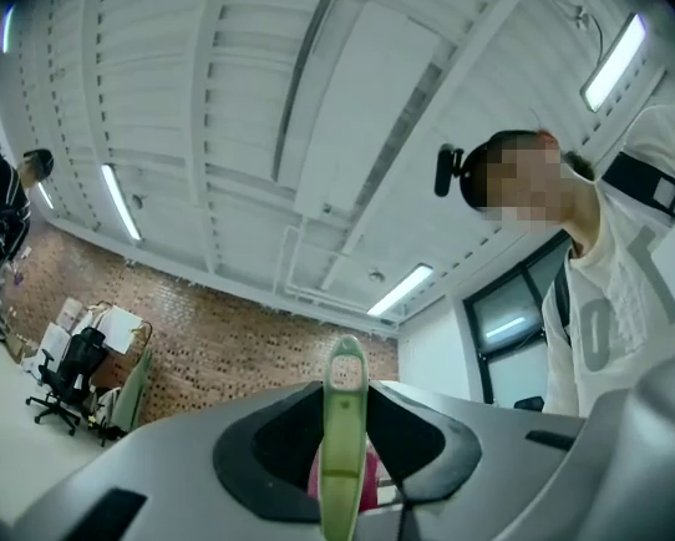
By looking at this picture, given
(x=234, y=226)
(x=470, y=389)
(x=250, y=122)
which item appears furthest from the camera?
(x=234, y=226)

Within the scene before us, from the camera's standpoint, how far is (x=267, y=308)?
2845 mm

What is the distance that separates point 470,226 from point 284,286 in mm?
2760

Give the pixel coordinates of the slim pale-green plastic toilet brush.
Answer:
(341, 449)

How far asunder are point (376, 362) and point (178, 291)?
3432 mm

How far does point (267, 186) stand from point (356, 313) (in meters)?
2.459

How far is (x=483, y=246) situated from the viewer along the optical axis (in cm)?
205.0

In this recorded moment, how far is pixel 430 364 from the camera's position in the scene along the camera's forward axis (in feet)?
7.761

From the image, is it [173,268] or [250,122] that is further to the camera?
[173,268]

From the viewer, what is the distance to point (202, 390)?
5.935ft

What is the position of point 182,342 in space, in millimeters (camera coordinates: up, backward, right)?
(-938, -2050, -2140)

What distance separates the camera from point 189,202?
1983mm

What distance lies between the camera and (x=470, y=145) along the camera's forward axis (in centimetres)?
131.9

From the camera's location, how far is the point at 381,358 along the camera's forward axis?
3.006 meters

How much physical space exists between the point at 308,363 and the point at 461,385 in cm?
208.6

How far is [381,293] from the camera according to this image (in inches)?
120.40

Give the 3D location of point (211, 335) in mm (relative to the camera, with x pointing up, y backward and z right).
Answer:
(-888, -2264, -1785)

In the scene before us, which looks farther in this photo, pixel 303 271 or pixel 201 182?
pixel 303 271
